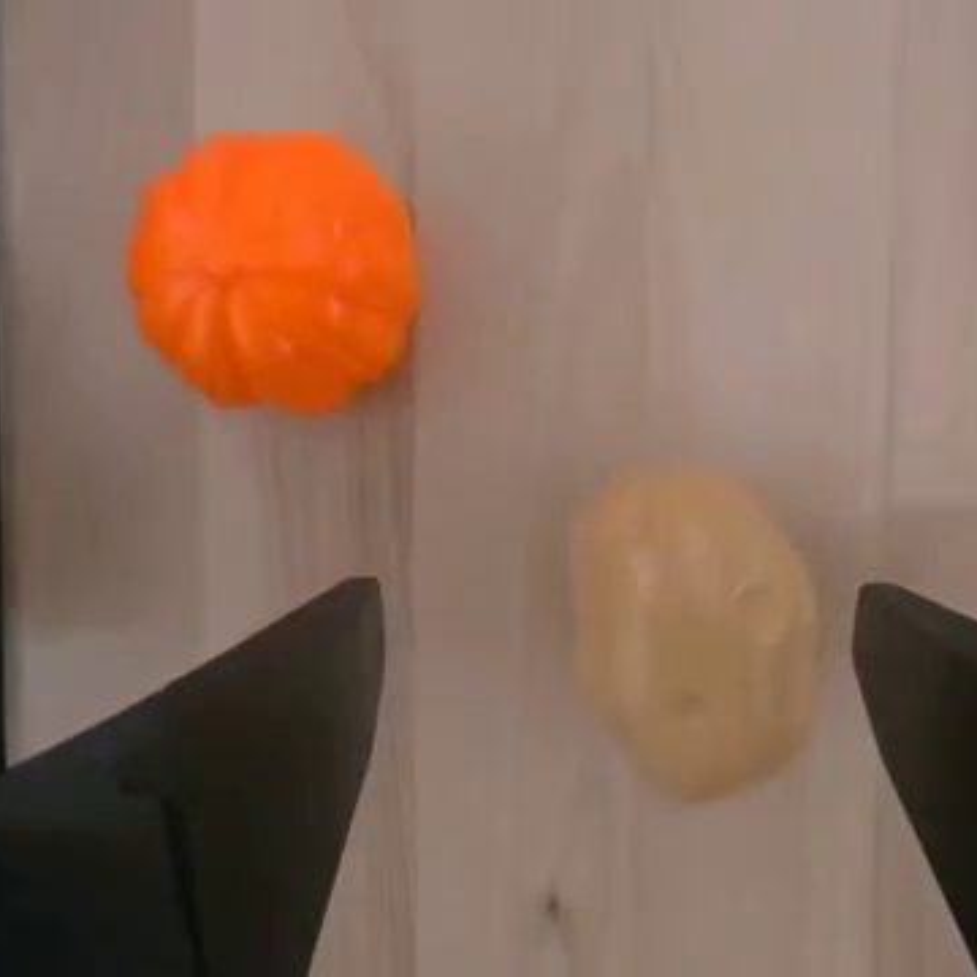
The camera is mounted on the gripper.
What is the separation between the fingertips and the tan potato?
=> 4.1 centimetres
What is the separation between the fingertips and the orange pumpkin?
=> 8.9 centimetres
